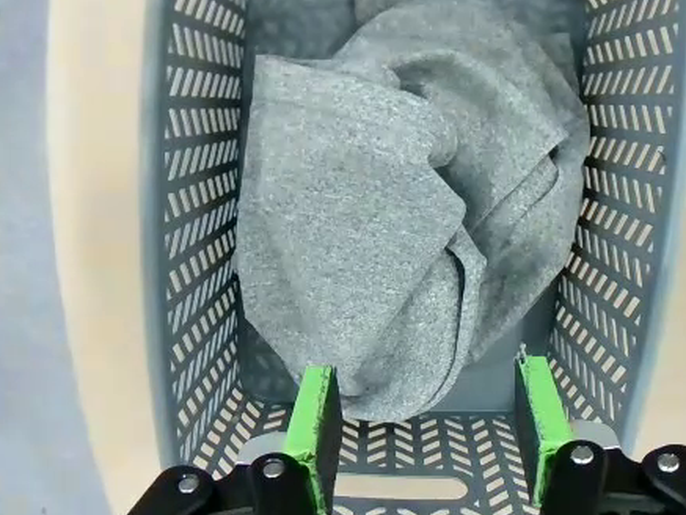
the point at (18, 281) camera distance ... 133.3cm
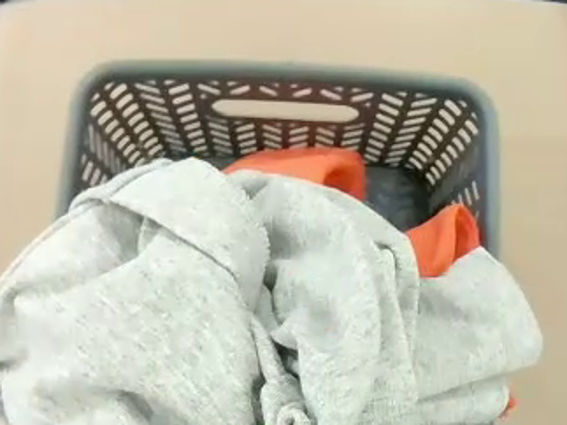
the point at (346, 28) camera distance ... 47.3cm
